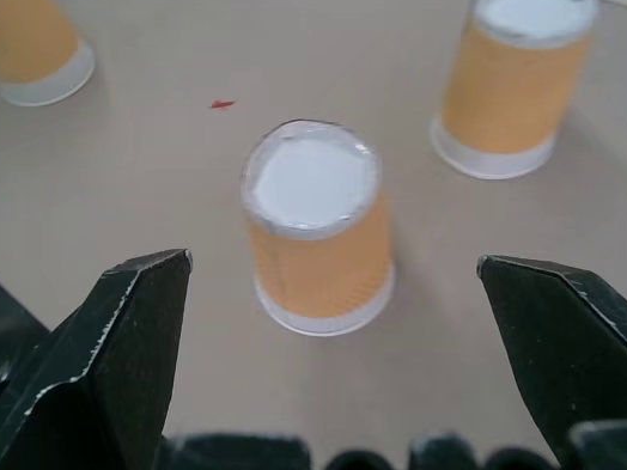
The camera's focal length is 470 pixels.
Farther one, the spot at pixel x=176, y=101 or the spot at pixel x=164, y=267?
spot at pixel x=176, y=101
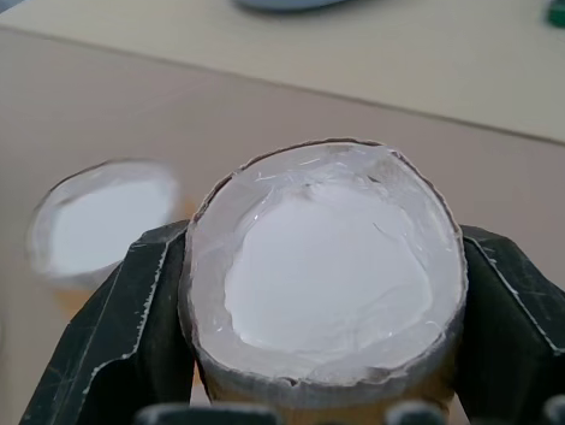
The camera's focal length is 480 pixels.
Farther one, the spot at pixel x=70, y=196 or the spot at pixel x=536, y=336?
spot at pixel x=70, y=196
